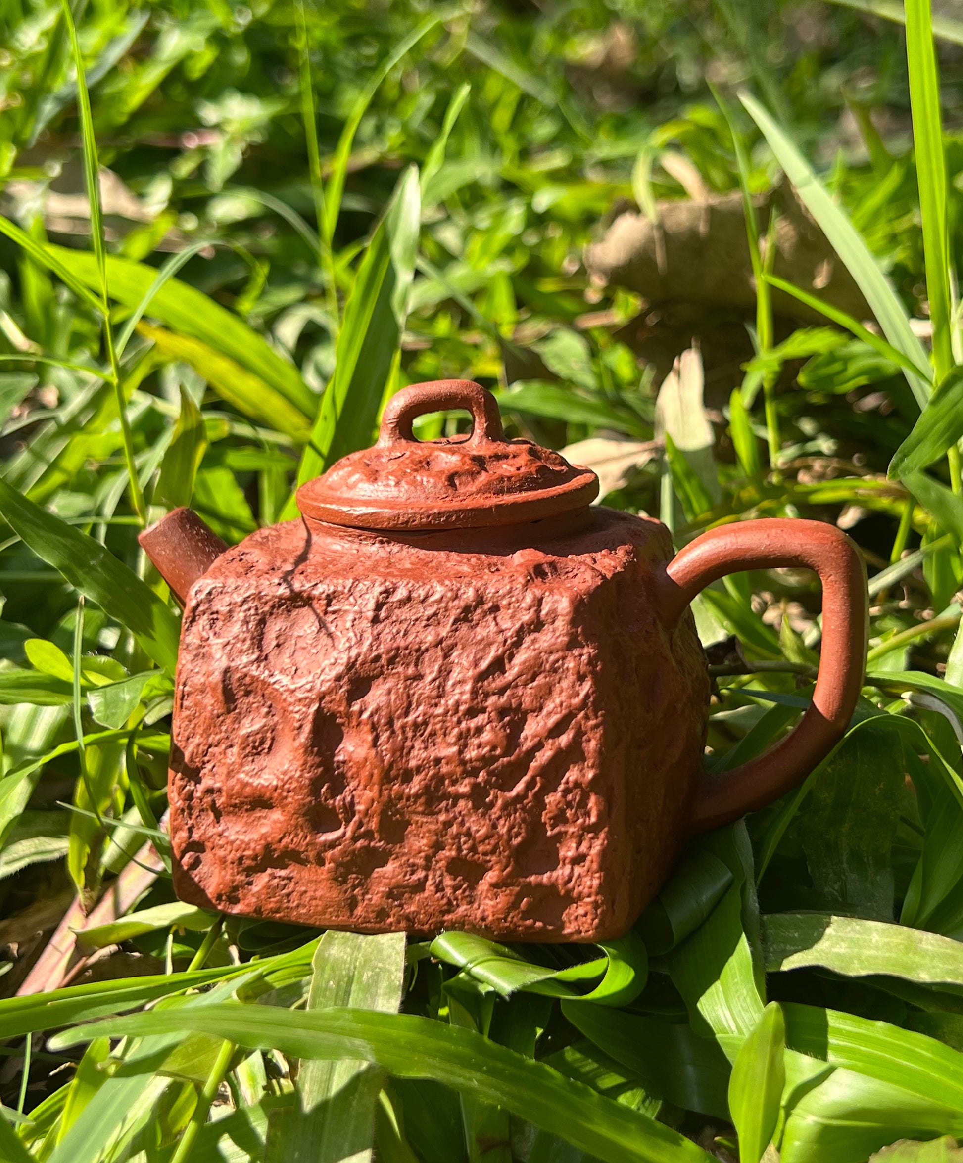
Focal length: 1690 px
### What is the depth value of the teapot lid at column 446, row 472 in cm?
28.4

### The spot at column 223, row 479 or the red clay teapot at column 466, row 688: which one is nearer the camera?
red clay teapot at column 466, row 688

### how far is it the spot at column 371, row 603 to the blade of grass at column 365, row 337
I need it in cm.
12.5

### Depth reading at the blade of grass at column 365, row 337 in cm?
38.8

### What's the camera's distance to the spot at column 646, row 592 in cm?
28.6

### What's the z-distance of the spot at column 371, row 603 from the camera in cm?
27.8

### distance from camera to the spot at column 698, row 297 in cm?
47.9

